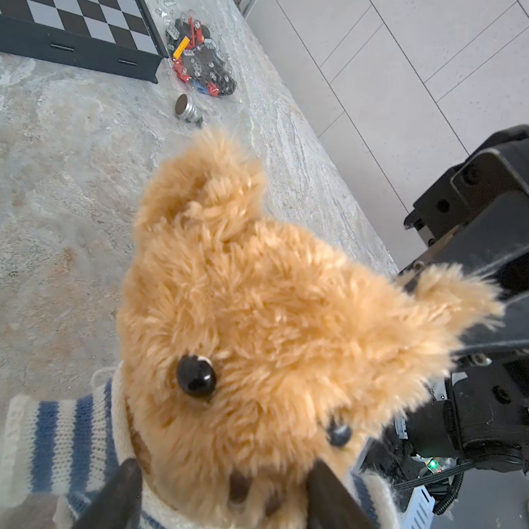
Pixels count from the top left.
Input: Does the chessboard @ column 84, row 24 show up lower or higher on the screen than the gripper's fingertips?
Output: higher
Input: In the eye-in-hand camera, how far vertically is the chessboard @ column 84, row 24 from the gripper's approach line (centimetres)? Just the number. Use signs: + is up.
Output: 17.1
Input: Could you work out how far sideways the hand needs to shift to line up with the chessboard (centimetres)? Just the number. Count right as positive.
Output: -14.1
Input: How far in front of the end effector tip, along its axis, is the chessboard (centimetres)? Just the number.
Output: 36.9
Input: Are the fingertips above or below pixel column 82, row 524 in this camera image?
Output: above
